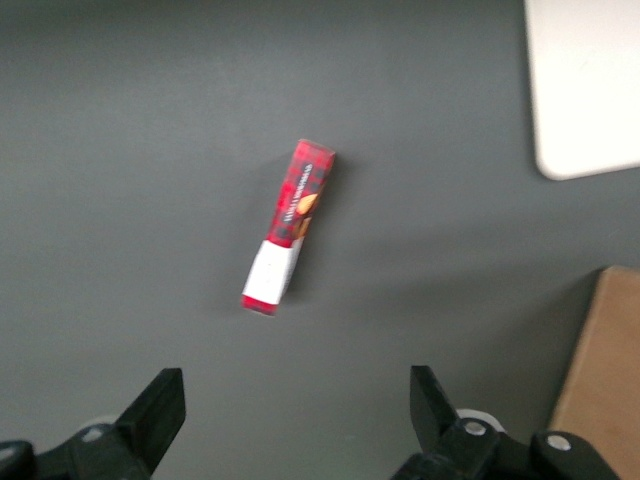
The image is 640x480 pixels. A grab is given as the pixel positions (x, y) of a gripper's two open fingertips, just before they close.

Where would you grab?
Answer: [[264, 221], [305, 237]]

